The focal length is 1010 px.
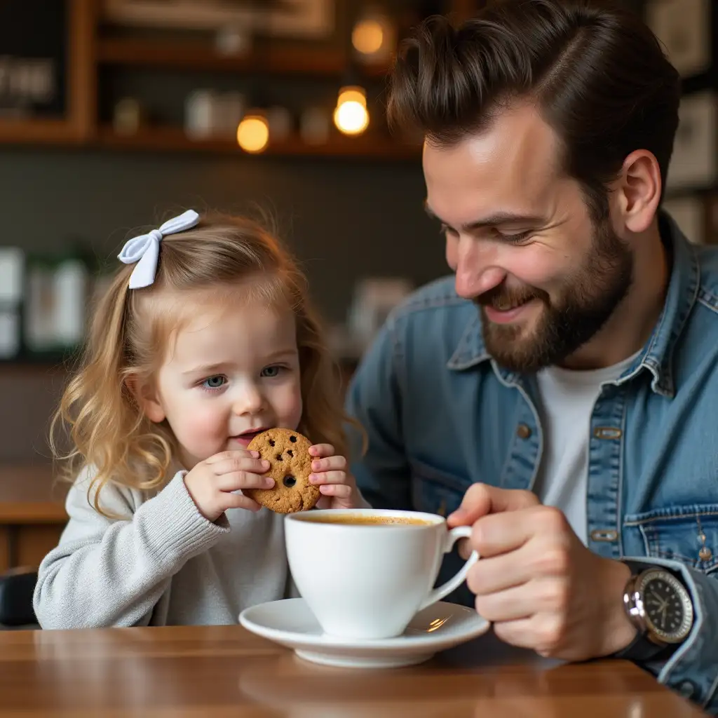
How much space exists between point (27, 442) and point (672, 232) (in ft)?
6.76

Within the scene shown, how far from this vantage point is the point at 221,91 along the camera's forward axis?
419 cm

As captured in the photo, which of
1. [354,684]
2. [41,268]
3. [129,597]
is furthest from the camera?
[41,268]

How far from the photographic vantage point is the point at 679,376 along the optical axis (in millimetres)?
1571

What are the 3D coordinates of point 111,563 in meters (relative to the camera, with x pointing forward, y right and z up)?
(1.21, -0.30, -0.25)

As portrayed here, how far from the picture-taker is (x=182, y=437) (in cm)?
138

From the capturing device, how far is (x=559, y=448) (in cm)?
166

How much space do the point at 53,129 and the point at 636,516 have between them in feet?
10.0

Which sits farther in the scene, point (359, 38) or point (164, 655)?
point (359, 38)

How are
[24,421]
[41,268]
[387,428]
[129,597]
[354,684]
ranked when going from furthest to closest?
[41,268] > [24,421] > [387,428] > [129,597] > [354,684]

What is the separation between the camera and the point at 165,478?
142 cm

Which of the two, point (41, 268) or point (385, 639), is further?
point (41, 268)

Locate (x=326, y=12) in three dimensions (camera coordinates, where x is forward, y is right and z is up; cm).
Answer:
(416, -13, 143)

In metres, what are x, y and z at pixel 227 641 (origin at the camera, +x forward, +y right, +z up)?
(0.98, -0.13, -0.28)

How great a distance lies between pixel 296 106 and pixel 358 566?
3621 millimetres

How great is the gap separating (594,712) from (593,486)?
81cm

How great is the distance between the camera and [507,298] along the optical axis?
1543 mm

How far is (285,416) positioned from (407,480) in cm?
50

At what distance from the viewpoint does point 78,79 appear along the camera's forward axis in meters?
3.92

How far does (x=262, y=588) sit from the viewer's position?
1.44 m

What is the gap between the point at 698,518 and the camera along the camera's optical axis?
150 cm

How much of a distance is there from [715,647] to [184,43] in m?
3.61

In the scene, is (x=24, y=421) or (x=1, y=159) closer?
(x=24, y=421)
